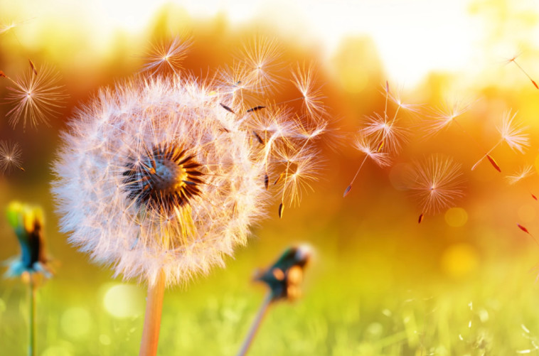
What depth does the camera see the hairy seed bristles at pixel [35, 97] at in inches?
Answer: about 5.2 in
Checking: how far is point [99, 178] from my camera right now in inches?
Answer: about 5.0 in
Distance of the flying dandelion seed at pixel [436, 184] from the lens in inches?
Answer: about 5.4 in
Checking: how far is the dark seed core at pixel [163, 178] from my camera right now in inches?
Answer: about 4.8 in
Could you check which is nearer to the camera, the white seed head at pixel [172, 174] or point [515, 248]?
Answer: the white seed head at pixel [172, 174]
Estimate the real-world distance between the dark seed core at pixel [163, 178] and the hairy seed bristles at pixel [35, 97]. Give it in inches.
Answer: about 1.4 in
